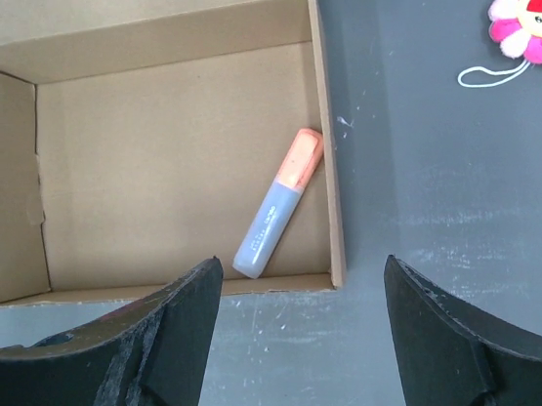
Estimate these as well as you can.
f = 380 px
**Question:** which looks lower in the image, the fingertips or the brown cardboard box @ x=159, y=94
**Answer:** In the image, the fingertips appear lower than the brown cardboard box @ x=159, y=94.

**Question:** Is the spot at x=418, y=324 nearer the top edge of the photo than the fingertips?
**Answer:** No.

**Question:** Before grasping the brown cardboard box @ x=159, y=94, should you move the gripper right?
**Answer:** No

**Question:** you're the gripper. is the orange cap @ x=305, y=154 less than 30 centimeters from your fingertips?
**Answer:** Yes

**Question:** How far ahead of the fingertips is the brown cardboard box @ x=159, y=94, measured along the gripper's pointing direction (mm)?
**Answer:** 194 millimeters from the fingertips.

